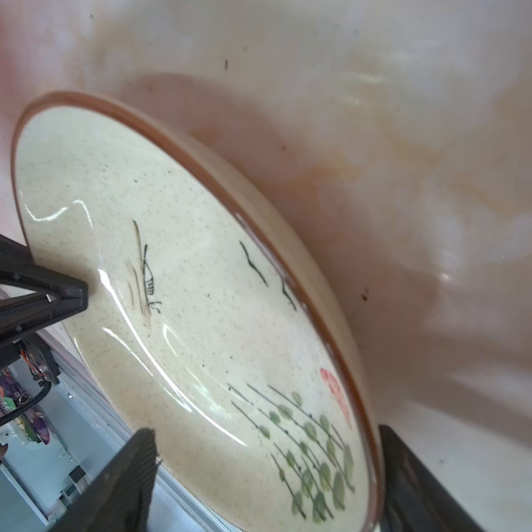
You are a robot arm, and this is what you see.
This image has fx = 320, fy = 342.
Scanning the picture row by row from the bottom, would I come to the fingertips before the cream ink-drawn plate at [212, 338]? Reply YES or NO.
YES
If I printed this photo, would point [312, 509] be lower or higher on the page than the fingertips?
lower
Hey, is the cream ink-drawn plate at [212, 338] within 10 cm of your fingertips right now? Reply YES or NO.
YES
